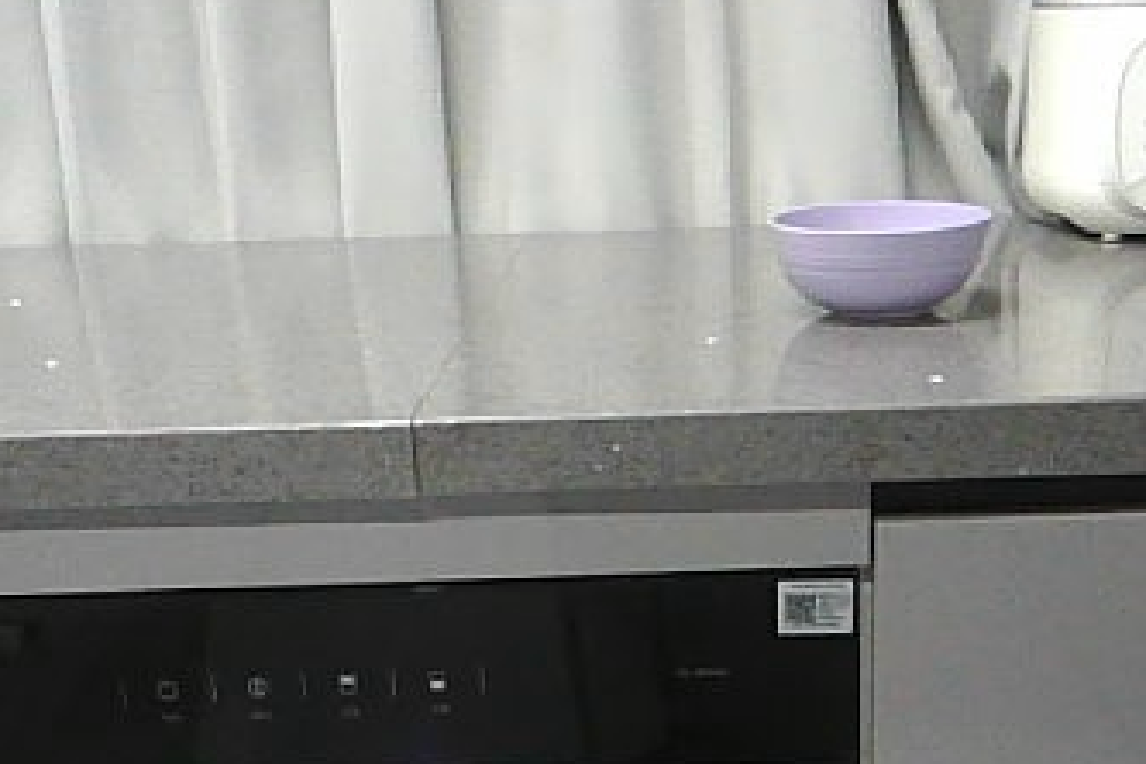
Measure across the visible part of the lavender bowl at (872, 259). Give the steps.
Actual span ≈ 11.2 cm
Edge pixels: (782, 259), (975, 259)
Apparent span = 975 - 782 = 193 px
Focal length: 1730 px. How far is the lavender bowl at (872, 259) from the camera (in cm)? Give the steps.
Distance = focal length · actual span / apparent span = 1730 · 11.2 / 193 = 100.4 cm
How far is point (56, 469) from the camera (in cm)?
85.5
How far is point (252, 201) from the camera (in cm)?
145.7
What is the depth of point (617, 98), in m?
1.426
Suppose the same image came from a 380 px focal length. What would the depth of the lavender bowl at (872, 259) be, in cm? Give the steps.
Distance = focal length · actual span / apparent span = 380 · 11.2 / 193 = 22.1 cm
